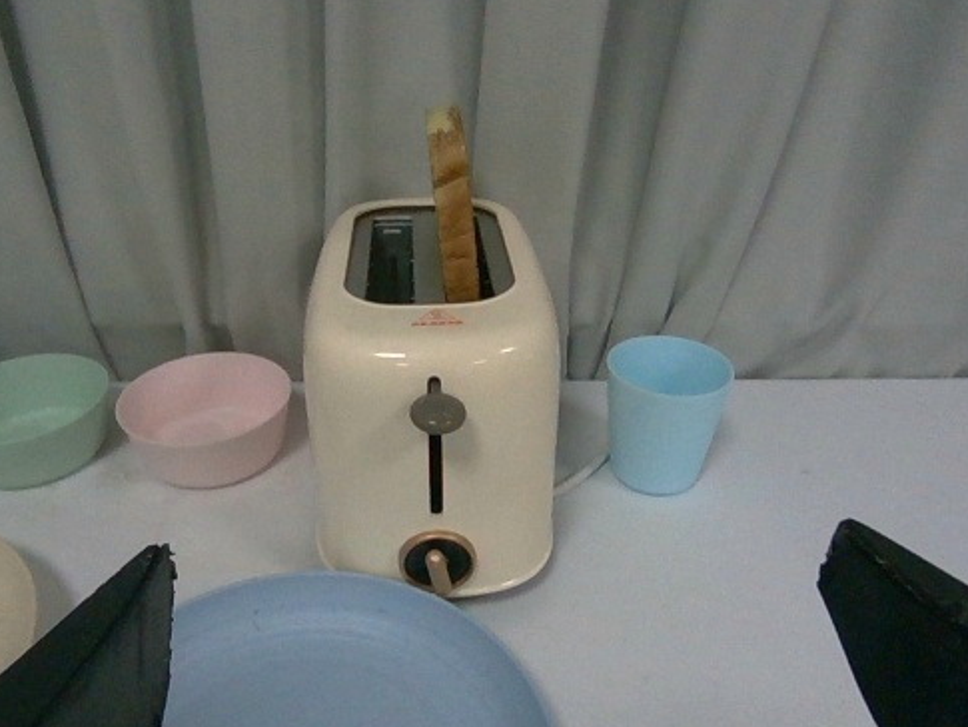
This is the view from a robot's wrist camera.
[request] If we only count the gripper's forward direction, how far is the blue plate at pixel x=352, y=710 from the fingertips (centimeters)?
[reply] The blue plate at pixel x=352, y=710: 16.6 centimeters.
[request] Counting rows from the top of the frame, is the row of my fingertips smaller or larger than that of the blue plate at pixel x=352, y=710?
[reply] The row number is smaller for the fingertips.
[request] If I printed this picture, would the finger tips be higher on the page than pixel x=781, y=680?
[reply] Yes.
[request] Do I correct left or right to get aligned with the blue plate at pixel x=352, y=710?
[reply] Confirmed: left.
